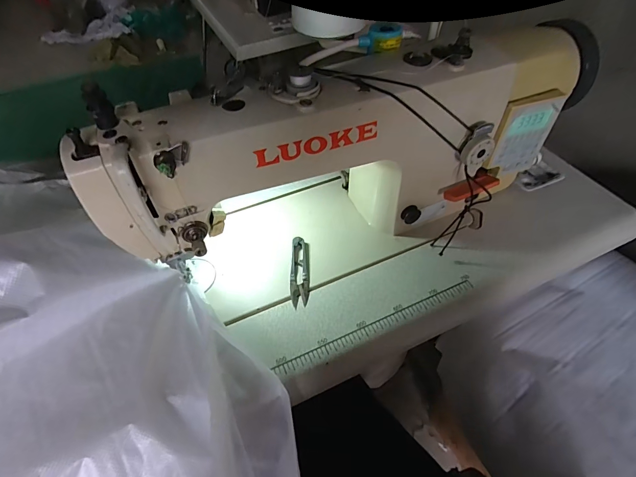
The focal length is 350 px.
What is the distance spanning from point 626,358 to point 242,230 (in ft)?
2.129

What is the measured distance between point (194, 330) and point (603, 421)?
58.9cm

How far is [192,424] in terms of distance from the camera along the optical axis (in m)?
0.354

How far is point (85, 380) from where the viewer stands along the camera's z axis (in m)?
0.348

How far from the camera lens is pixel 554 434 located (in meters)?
0.516

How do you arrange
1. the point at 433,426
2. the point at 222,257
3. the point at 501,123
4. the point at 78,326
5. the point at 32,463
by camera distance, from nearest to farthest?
the point at 32,463 → the point at 78,326 → the point at 501,123 → the point at 222,257 → the point at 433,426

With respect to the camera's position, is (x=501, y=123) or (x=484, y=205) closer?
(x=501, y=123)

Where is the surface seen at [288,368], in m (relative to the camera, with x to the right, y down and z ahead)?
(-0.033, 0.144, 0.390)

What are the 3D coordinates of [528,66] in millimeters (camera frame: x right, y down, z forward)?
(269, -220, 453)

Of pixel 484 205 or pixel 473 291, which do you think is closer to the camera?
pixel 473 291

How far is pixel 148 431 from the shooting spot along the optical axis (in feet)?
1.097

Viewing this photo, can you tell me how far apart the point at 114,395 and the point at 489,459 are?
1.828 ft

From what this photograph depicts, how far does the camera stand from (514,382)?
0.573m

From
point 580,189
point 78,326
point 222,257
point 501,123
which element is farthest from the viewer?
point 580,189

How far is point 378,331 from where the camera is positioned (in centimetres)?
41.6

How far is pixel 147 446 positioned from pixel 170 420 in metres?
0.028

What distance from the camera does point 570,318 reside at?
61.6cm

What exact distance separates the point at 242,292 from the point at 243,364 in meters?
0.098

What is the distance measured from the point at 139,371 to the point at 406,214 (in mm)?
367

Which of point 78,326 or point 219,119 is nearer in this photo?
point 219,119

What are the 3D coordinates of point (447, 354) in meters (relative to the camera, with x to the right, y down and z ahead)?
(0.250, 0.224, 0.682)

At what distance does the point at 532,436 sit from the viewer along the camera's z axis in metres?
0.533

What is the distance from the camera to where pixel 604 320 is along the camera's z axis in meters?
0.616
